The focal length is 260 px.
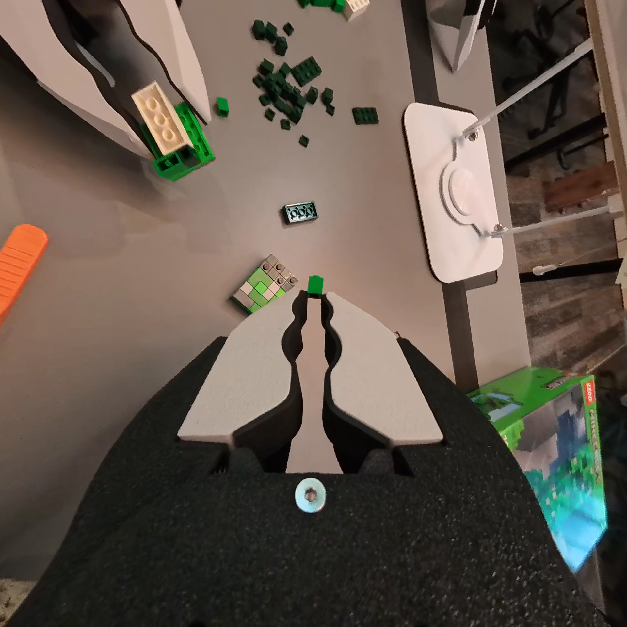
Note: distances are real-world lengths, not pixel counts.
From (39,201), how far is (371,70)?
0.340 metres

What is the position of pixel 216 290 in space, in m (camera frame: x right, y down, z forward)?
(-0.079, -0.019, 0.213)

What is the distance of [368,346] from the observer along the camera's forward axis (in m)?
0.091

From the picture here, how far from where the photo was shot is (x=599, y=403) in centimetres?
212.9

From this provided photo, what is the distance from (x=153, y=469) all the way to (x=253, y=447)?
0.071 feet

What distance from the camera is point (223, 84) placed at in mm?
221

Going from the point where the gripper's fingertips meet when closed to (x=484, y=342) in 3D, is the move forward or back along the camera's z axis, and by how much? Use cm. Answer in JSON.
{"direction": "forward", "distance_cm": 23.7}

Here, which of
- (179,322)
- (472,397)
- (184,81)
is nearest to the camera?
(184,81)

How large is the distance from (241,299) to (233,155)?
0.408ft

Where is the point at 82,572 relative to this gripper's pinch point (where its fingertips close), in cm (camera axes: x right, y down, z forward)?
(-3.6, 4.9, -10.3)

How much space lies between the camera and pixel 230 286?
21.9cm

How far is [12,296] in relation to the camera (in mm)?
154

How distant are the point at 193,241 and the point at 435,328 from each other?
288mm

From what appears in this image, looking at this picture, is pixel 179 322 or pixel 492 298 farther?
pixel 492 298

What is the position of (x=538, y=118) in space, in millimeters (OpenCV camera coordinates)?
(1608, -1391, 1876)

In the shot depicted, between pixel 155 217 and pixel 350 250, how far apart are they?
176 millimetres

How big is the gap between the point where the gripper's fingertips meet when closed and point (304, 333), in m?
0.110

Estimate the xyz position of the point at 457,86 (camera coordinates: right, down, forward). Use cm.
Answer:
(20.2, -32.0, 37.0)

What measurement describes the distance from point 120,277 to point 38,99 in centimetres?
11.9

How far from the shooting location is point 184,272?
0.665ft

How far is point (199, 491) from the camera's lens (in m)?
0.050

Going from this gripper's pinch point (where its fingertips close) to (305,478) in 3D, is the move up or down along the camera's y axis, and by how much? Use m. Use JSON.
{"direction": "down", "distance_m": 0.042}

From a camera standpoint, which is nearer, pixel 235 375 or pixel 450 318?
pixel 235 375

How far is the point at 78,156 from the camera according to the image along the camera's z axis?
0.575 ft

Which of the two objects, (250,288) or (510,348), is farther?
(510,348)

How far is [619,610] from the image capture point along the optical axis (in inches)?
79.32

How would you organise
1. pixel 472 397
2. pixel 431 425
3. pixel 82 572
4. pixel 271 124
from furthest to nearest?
1. pixel 472 397
2. pixel 271 124
3. pixel 431 425
4. pixel 82 572
